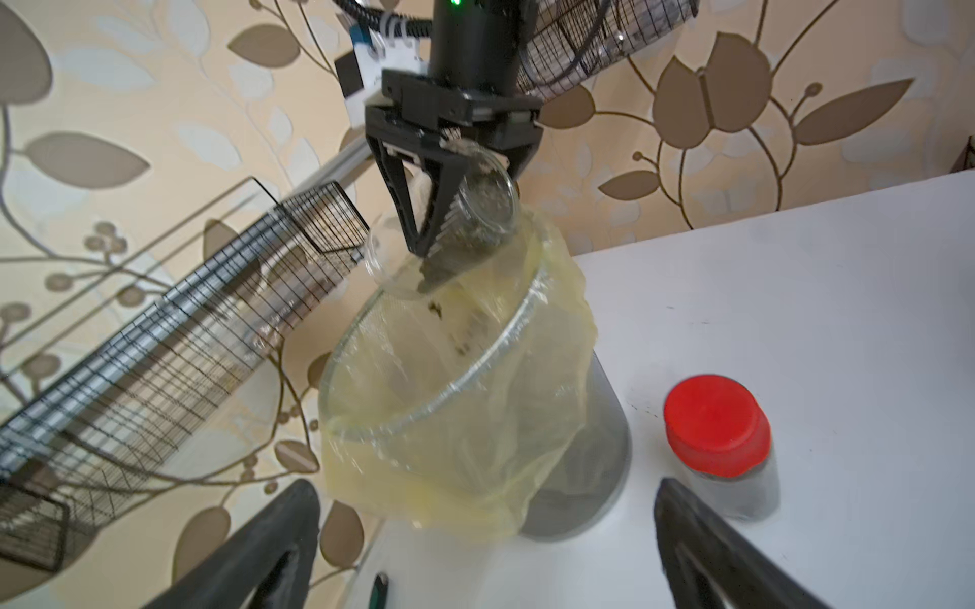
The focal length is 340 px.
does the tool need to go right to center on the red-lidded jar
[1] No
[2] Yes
2
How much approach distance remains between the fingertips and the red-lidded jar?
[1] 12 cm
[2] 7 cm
1
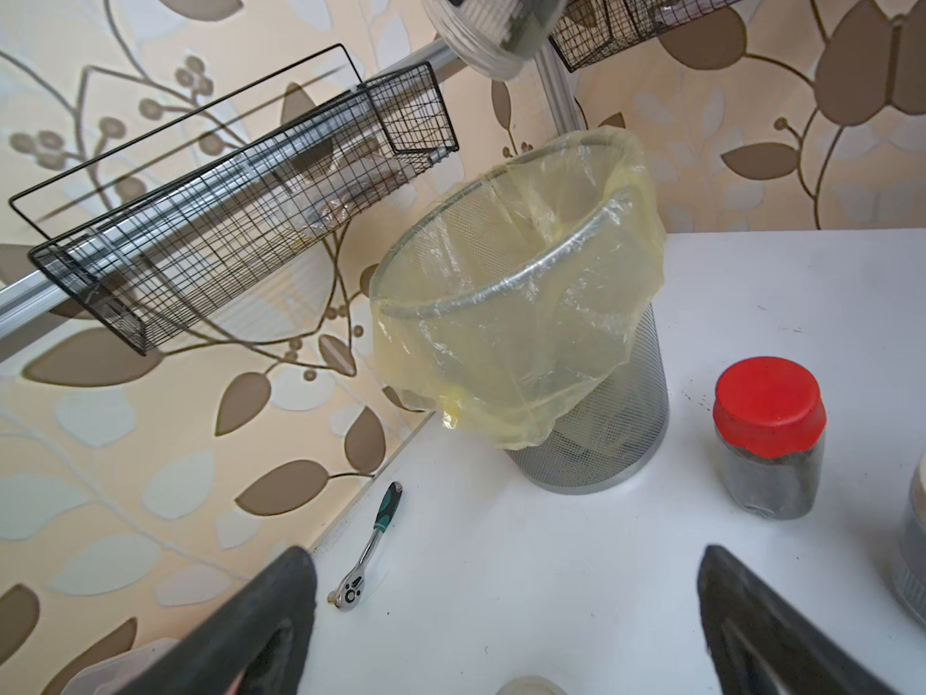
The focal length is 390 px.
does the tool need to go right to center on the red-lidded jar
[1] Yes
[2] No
1
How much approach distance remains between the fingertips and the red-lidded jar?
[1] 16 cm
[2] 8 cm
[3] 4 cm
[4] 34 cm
1
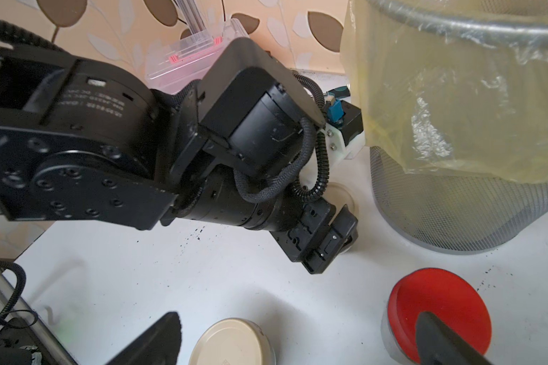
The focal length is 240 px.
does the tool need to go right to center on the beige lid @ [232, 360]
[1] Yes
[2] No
2
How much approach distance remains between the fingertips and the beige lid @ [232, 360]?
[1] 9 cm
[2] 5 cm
1
